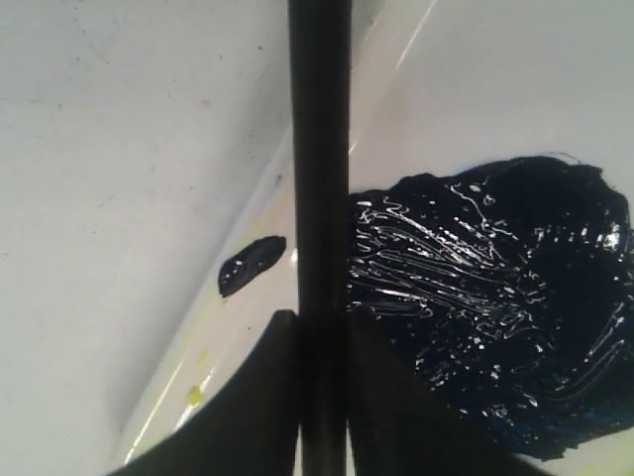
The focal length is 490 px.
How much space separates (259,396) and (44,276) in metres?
0.113

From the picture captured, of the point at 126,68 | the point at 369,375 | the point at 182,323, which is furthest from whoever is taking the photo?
the point at 182,323

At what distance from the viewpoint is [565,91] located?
13.4cm

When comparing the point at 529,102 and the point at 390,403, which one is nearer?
the point at 390,403

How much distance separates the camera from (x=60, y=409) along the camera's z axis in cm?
18.2

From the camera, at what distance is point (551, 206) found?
147mm

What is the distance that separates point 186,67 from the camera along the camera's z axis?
0.134m

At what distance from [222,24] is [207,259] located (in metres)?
0.071

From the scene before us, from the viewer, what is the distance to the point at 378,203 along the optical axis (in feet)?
0.485

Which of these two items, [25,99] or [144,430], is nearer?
[25,99]

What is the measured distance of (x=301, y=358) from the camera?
10.5 centimetres

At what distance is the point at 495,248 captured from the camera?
152 mm

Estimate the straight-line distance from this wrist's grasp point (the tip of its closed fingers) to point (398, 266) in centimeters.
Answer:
4.7

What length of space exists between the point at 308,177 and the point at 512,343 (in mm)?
111

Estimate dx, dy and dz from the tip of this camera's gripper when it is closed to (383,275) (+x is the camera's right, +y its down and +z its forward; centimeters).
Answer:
(2.0, -1.3, 3.7)

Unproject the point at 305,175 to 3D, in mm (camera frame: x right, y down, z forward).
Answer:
(-2, -8, 93)

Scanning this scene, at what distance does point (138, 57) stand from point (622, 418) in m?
0.204

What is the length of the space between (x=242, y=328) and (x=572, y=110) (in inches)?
4.77

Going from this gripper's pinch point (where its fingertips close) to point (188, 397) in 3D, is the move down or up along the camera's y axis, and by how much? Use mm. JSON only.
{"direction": "down", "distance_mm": 34}

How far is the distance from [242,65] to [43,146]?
63mm

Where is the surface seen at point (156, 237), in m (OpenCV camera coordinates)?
(-0.050, 0.007, 0.154)

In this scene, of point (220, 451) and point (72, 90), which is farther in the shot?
point (72, 90)

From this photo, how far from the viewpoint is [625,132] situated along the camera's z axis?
0.452 feet

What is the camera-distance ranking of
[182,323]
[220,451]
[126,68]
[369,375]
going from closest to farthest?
[220,451]
[369,375]
[126,68]
[182,323]

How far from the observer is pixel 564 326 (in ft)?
0.534

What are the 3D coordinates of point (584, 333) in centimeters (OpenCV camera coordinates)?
(9.0, 3.9, 16.4)

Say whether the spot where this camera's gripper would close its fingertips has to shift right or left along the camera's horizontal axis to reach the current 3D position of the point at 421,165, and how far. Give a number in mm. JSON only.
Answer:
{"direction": "right", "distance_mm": 29}
